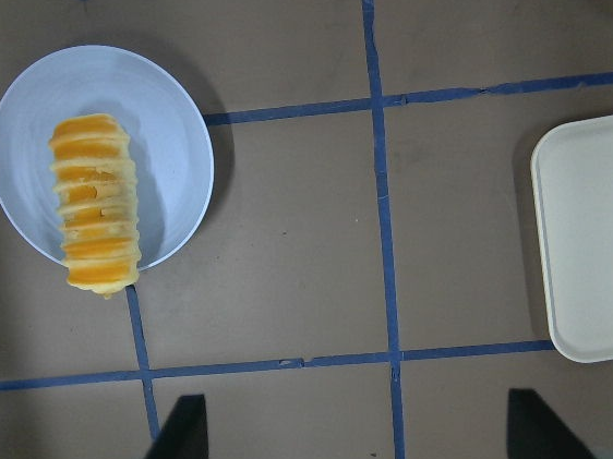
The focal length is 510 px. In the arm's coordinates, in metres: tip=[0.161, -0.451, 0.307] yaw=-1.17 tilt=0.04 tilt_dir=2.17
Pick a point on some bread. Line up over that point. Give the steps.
Bread: at (92, 167)
Going straight down, the gripper lands at: (342, 244)
Error right in the image ≈ -0.206 m
Error up in the image ≈ 0.076 m
Image right, in the arm's axes = (cos(yaw), sin(yaw)) = (cos(-1.17), sin(-1.17)) = (0.390, -0.921)
Image up, in the arm's axes = (-sin(yaw), cos(yaw)) = (0.921, 0.390)
Move = error right * image right + error up * image up = -0.206 * (0.390, -0.921) + 0.076 * (0.921, 0.390) = (-0.010, 0.219) m
Target = tip + move = (0.161, -0.451) + (-0.010, 0.219) = (0.151, -0.232) m
Length of the move = sqrt((-0.010)^2 + 0.219^2) = 0.219 m
Lined up already (within 0.02 m)? 0.219 >= 0.02, so no
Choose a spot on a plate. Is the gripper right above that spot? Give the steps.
Plate: at (596, 167)
Going straight down, the gripper lands at: (342, 244)
Error right in the image ≈ 0.224 m
Error up in the image ≈ 0.066 m
Image right, in the arm's axes = (cos(yaw), sin(yaw)) = (cos(-1.17), sin(-1.17)) = (0.390, -0.921)
Image up, in the arm's axes = (-sin(yaw), cos(yaw)) = (0.921, 0.390)
Move = error right * image right + error up * image up = 0.224 * (0.390, -0.921) + 0.066 * (0.921, 0.390) = (0.148, -0.181) m
Target = tip + move = (0.161, -0.451) + (0.148, -0.181) = (0.309, -0.632) m
Length of the move = sqrt(0.148^2 + (-0.181)^2) = 0.234 m
Lined up (within 0.02 m)? 0.234 >= 0.02, so no
